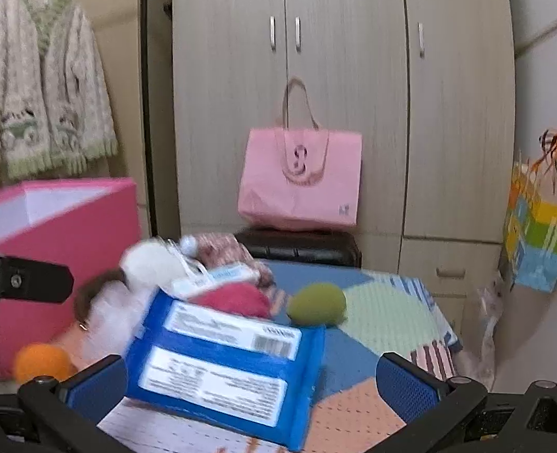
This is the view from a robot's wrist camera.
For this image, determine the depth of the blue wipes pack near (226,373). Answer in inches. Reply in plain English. 8.9 inches from the camera.
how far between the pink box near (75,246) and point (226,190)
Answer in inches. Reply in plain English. They're about 33.7 inches apart.
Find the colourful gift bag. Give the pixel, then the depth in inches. (541,235), 26.2 inches
